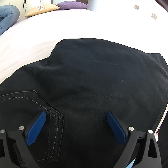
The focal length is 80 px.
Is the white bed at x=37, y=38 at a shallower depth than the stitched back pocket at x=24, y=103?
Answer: no
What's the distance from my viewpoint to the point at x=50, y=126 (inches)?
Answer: 3.3 inches
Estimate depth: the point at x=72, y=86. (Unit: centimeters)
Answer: 10.7 centimeters
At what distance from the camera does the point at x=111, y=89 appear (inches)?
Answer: 4.4 inches
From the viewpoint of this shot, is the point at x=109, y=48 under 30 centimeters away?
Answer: yes
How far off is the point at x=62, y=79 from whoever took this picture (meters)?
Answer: 0.109 meters
